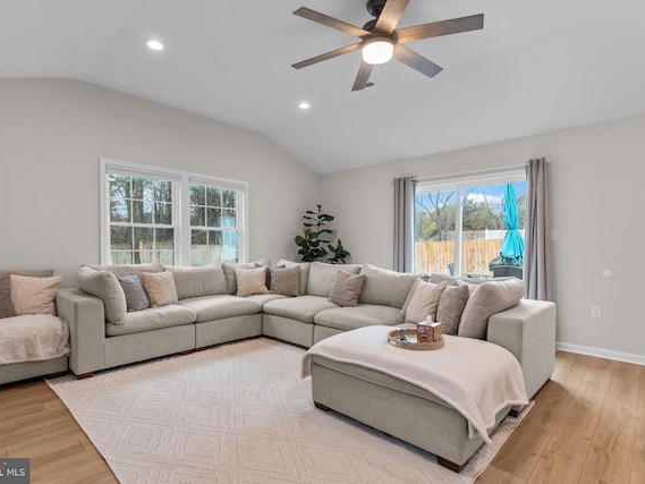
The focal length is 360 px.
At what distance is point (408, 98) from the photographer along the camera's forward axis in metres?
4.25

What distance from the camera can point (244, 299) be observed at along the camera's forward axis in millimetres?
4267

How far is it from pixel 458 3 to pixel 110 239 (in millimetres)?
4217

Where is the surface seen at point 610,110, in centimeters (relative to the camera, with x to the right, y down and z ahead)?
(290, -133, 370)

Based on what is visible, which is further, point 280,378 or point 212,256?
point 212,256

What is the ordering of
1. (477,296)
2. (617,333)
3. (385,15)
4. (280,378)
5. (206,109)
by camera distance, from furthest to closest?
1. (206,109)
2. (617,333)
3. (280,378)
4. (477,296)
5. (385,15)

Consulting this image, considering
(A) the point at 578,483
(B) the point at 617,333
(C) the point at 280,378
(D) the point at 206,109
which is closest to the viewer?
(A) the point at 578,483

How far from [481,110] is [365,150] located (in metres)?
1.81

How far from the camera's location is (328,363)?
95.4 inches

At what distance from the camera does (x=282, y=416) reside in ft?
7.88

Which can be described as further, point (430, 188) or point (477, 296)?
point (430, 188)

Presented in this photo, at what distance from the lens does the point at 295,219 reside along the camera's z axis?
6.25 meters

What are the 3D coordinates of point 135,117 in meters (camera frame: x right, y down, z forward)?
(-2.29, -1.52, 4.33)

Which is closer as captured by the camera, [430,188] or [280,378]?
[280,378]

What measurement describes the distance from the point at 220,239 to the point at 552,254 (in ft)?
14.0

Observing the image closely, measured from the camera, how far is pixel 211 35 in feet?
10.2

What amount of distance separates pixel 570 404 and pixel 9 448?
3.66m

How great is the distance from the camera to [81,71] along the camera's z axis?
3.70 m

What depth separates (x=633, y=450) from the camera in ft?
6.88

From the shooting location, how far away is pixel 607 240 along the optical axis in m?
3.82

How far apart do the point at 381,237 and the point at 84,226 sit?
4.02 meters

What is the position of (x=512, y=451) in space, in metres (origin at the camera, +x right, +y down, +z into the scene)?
(1.07, 1.19, 2.06)

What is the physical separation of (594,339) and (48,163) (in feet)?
19.9
